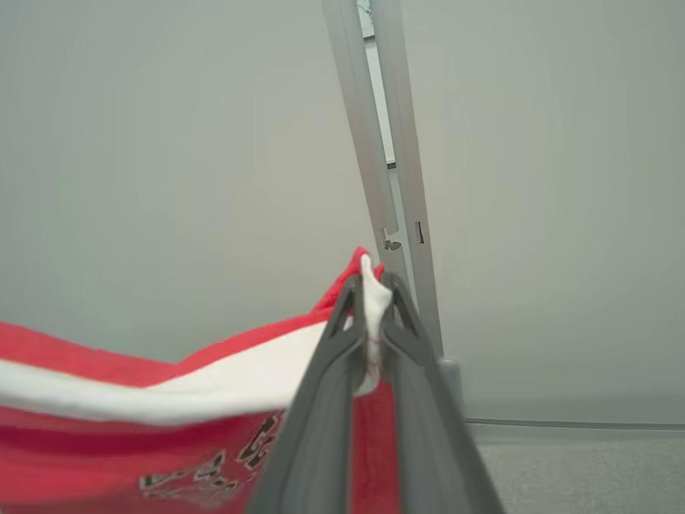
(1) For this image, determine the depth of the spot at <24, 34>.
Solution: 19.1 in
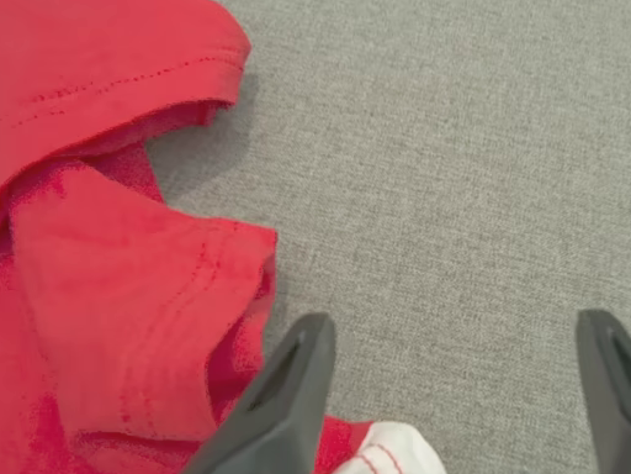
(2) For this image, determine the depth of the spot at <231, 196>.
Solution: 8.2 in
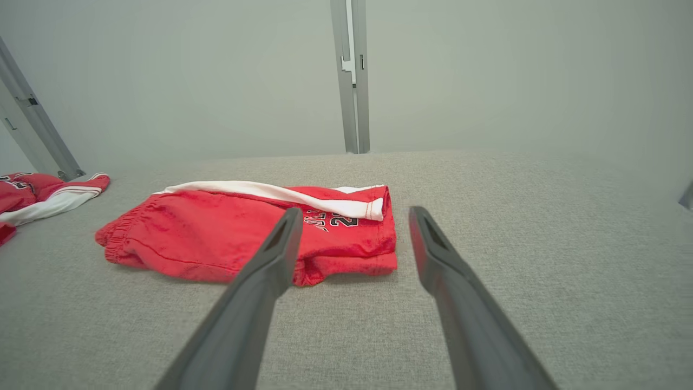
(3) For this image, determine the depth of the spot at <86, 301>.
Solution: 9.9 in
